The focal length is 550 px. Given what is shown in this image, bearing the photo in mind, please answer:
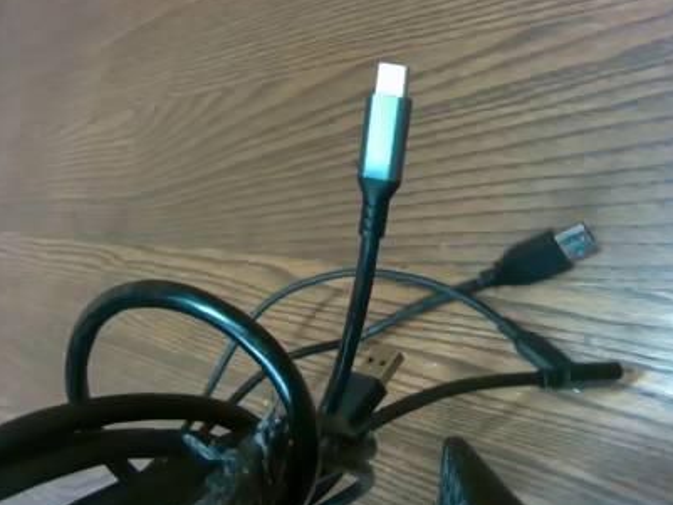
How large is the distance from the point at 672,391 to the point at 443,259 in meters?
0.11

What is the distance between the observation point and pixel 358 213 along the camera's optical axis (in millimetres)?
297

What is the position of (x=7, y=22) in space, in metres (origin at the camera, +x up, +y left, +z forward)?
(0.331, 0.472, 0.808)

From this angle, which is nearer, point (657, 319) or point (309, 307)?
point (657, 319)

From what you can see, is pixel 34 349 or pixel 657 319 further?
pixel 34 349

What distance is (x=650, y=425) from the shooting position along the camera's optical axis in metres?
0.19

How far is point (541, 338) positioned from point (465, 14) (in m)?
0.17

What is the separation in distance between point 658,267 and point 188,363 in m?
0.28

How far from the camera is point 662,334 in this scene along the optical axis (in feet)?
0.62

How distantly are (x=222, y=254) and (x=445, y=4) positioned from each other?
204mm

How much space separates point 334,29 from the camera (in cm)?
34.1

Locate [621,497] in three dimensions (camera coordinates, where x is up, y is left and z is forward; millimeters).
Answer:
(-88, -102, 188)

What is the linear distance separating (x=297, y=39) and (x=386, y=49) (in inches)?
3.19

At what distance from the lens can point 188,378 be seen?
0.36 metres

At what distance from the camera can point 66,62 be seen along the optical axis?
0.62m

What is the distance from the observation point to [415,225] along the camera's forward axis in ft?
0.89

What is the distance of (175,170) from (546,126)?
0.29 metres

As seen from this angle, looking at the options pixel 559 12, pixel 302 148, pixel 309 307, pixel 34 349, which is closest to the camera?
pixel 559 12

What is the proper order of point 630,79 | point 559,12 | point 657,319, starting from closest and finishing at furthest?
point 657,319 < point 630,79 < point 559,12

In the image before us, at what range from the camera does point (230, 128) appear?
0.39 m

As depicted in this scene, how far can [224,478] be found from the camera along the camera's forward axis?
7.5 centimetres

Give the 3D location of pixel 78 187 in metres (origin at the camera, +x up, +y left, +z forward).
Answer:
(0.062, 0.246, 0.533)

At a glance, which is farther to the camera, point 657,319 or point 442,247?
point 442,247
